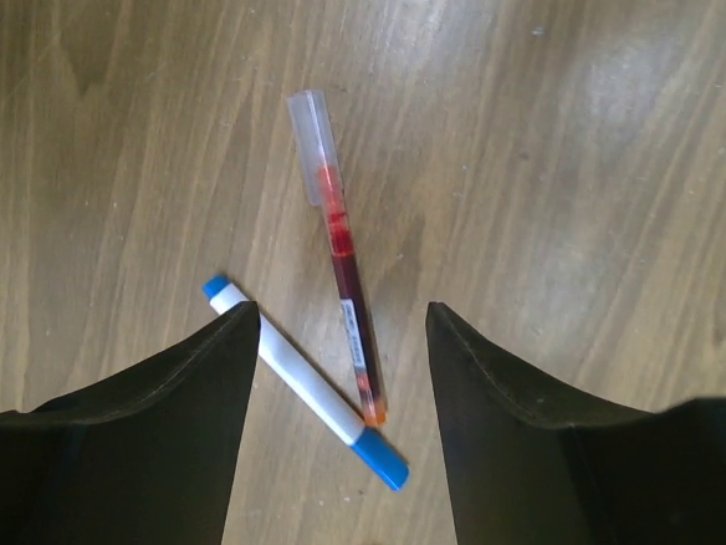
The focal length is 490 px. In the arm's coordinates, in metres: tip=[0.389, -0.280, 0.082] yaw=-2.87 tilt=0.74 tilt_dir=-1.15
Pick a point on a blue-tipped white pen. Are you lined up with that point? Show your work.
Blue-tipped white pen: pixel (277, 351)
Going straight down, the gripper lands at: (364, 279)
Error right in the picture ~ -0.038 m
Error up in the picture ~ -0.033 m
Picture right, in the arm's axes = (cos(yaw), sin(yaw)) = (cos(-2.87), sin(-2.87)) = (-0.963, -0.268)
Picture up, in the arm's axes = (-sin(yaw), cos(yaw)) = (0.268, -0.963)
Move = error right * picture right + error up * picture up = -0.038 * (-0.963, -0.268) + (-0.033) * (0.268, -0.963) = (0.028, 0.042) m
Goal = tip + move = (0.389, -0.280) + (0.028, 0.042) = (0.417, -0.238) m
Length of the move = sqrt(0.028**2 + 0.042**2) = 0.050 m
Lined up (within 0.02 m)? 0.050 >= 0.02, so no
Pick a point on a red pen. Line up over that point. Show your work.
Red pen: pixel (307, 103)
Going straight down, the gripper lands at: (364, 279)
Error right in the picture ~ -0.021 m
Error up in the picture ~ 0.070 m
Picture right, in the arm's axes = (cos(yaw), sin(yaw)) = (cos(-2.87), sin(-2.87)) = (-0.963, -0.268)
Picture up, in the arm's axes = (-sin(yaw), cos(yaw)) = (0.268, -0.963)
Move = error right * picture right + error up * picture up = -0.021 * (-0.963, -0.268) + 0.070 * (0.268, -0.963) = (0.039, -0.062) m
Goal = tip + move = (0.389, -0.280) + (0.039, -0.062) = (0.428, -0.342) m
Length of the move = sqrt(0.039**2 + (-0.062)**2) = 0.073 m
Lined up before the move (within 0.02 m)? 0.073 >= 0.02, so no
